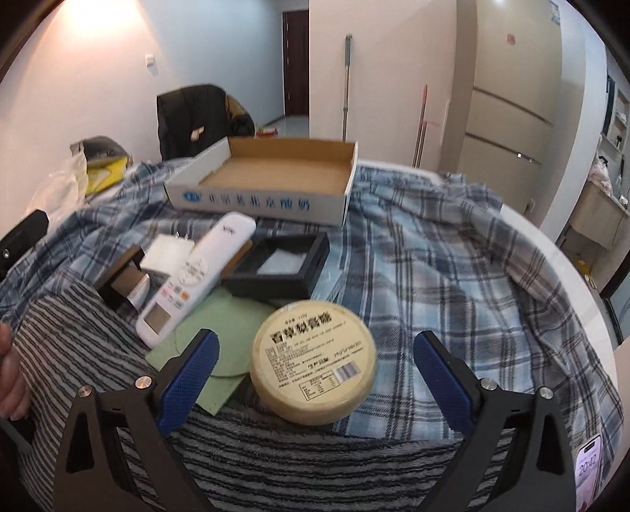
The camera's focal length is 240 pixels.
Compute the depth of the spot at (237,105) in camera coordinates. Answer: 122cm.
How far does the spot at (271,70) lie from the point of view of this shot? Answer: 291cm.
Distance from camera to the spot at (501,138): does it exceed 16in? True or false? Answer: True.
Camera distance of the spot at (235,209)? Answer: 27cm.
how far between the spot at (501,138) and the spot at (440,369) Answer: 132cm.
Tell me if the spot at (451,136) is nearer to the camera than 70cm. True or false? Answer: False.
